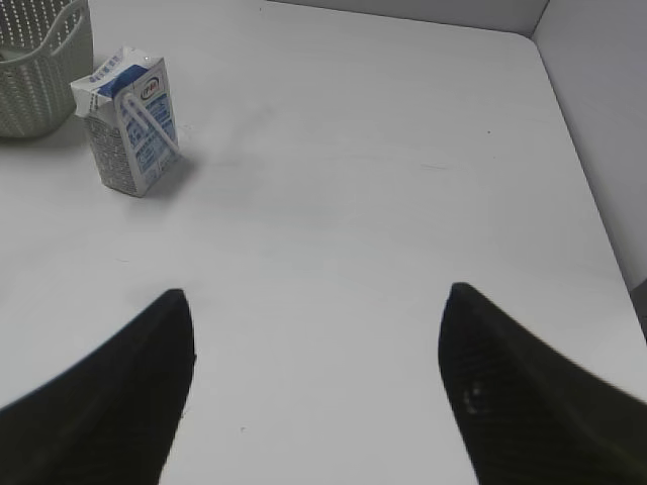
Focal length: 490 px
### Given the spot at <97, 412> and the basket, return the one farther from the camera.
the basket

### How far is the spot at <310, 38> from where the picture was taken? Give it in centimeters. No need to be exact.
approx. 62 centimetres

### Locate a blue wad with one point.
I'd need a view that shows the blue wad, and this one doesn't.

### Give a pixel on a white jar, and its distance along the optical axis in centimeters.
I can't spot any white jar.

### Estimate the real-world distance between the spot at <313, 213> and the spot at <449, 442>. Give it in centimeters. No need to be exact.
approx. 21 centimetres

